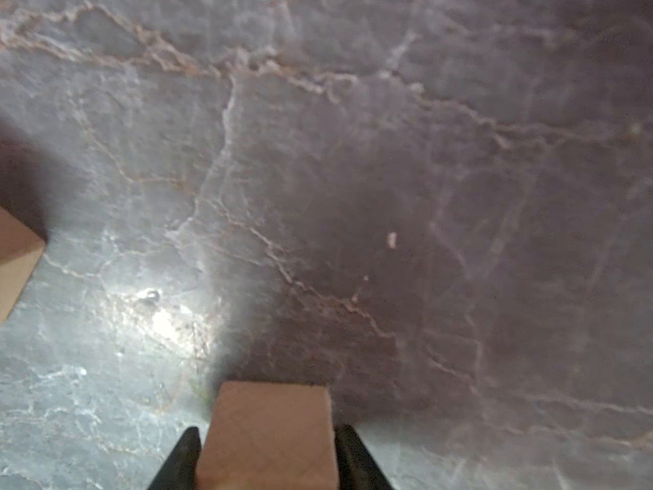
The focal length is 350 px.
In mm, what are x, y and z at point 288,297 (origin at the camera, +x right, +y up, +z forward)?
(-11, -13, 91)

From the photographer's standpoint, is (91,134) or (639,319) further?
(639,319)

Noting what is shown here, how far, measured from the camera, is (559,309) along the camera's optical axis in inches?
3.86

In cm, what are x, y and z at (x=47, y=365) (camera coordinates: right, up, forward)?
(-8.4, -3.4, 9.0)

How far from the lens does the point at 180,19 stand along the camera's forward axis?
0.237ft

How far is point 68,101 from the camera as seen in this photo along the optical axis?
0.241 ft

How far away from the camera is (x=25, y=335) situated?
87 millimetres

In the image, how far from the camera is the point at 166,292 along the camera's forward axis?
8.7 cm

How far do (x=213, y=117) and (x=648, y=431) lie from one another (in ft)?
0.454

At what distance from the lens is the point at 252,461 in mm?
74

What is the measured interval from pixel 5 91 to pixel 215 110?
0.051 meters

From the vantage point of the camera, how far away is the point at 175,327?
0.296 feet

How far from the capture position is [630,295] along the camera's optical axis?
9.8 centimetres

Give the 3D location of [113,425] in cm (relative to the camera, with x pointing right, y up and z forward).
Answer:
(-6.7, -5.3, 9.7)

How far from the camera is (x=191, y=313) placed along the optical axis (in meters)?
0.090

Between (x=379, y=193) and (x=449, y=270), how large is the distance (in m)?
0.026

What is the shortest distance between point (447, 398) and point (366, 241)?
1.92 inches

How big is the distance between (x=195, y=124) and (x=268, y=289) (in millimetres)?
42

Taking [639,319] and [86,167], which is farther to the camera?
[639,319]

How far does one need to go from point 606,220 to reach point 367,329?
2.32 inches
